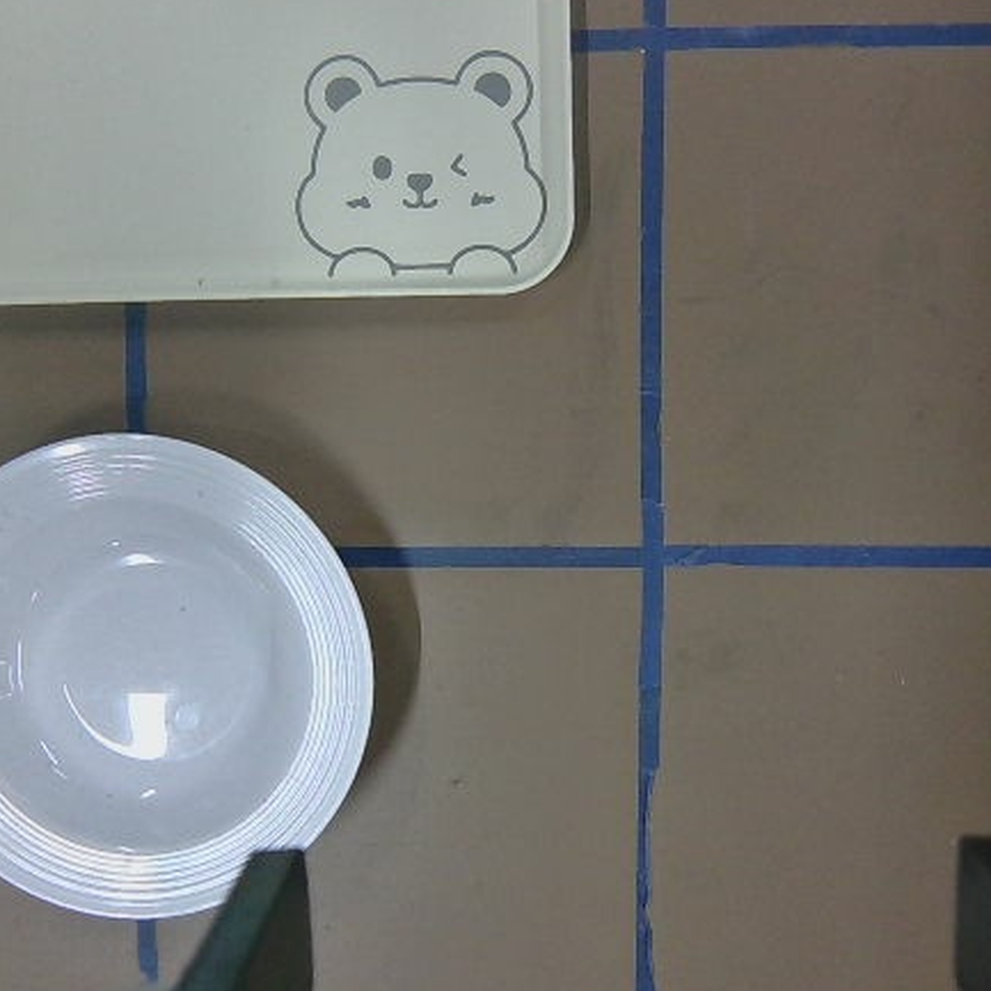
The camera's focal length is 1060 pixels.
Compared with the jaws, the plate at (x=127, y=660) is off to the left.
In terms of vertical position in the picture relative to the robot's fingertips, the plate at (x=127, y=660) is further up.
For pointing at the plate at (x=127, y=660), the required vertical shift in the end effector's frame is down.
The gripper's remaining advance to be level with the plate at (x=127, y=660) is 342 mm.
